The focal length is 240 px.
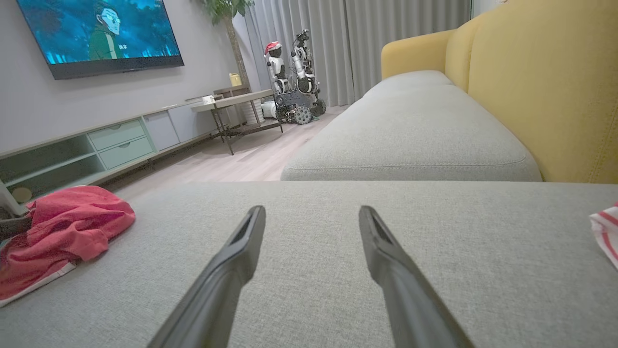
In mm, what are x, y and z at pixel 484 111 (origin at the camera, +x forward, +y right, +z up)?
(684, 511, 238)

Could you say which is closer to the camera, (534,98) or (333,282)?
(333,282)

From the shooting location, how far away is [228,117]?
2.959 metres

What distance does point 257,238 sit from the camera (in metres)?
0.095

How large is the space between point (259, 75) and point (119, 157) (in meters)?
2.618

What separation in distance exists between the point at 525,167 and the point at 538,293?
1.273ft

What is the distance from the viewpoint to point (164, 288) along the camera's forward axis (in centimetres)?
22.6

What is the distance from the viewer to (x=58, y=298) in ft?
0.813

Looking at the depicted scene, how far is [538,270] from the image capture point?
163mm

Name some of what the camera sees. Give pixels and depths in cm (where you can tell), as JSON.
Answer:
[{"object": "yellow backrest", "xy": [545, 87], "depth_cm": 44.7}, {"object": "red-striped white cloth", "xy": [606, 232]}, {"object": "garment", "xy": [63, 227], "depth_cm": 29.9}]

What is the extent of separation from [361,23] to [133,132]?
2.896 m

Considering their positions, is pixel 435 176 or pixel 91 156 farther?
pixel 91 156

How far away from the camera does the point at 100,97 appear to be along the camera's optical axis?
1.966 metres

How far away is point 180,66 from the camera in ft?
8.544

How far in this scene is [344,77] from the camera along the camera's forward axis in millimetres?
3374

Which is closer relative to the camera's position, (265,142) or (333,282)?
(333,282)

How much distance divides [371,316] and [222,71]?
3.636 meters

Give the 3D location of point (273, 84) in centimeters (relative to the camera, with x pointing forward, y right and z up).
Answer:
(354.8, -52.9, 162.6)
